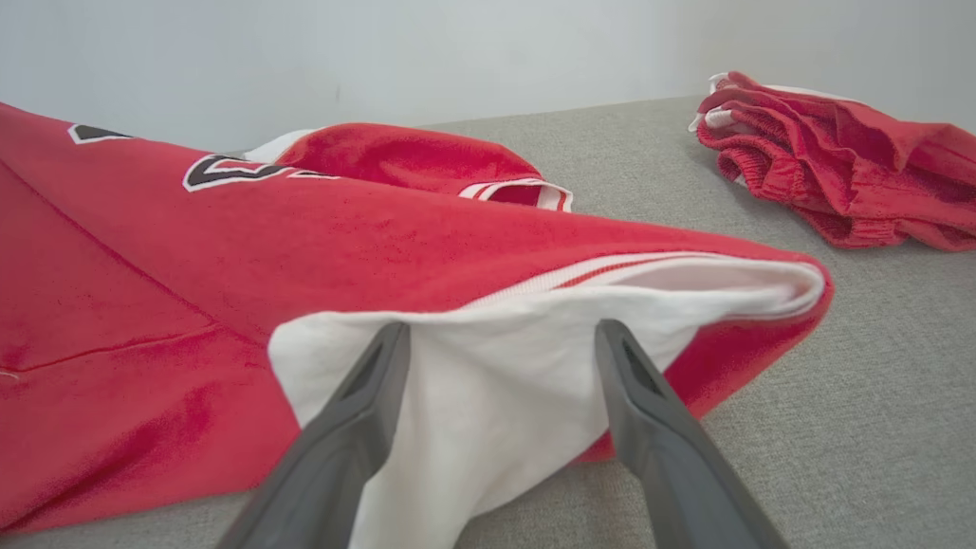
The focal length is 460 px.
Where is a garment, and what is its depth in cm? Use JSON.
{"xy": [886, 179], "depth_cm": 22.0}
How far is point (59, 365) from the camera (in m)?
0.20
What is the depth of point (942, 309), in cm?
20.7
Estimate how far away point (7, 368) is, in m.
0.20
